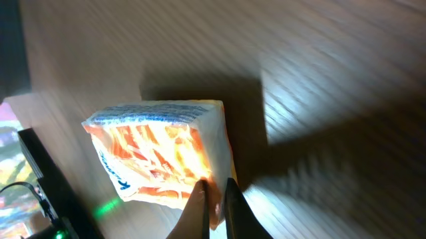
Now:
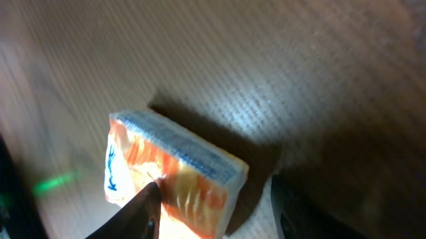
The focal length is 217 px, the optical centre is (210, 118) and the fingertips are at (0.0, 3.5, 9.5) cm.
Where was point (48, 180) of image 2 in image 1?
[102, 205]
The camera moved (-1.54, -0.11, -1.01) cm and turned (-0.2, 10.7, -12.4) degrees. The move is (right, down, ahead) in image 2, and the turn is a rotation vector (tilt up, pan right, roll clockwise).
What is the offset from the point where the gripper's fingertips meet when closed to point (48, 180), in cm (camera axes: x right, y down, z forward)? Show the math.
Match in image 1: (102, 205)
Lens distortion: small
With the camera's turn undone = (102, 205) rotated by (0.2, -10.7, 12.4) degrees = (27, 182)
Parallax in x = 27 - 48 = -21 px
Pixels from centre = 27 - 210 = -183 px
Depth = (focal length * move right - pixels from centre * move ahead) / parallax = (217 * (-1.54) - (-183) * (-1.01)) / (-21) = (-334.18 - 184.83) / (-21) = -519.01 / (-21) = 24.7 cm
Right of the camera ~ -18.7 cm
Down from the camera ~ 7.2 cm
From the fingertips = (right, down, depth) - fingertips = (-18.7, 7.2, 24.7) - (0.0, 3.5, 9.5) = (-18.7, 3.7, 15.2) cm
Between the fingers? no
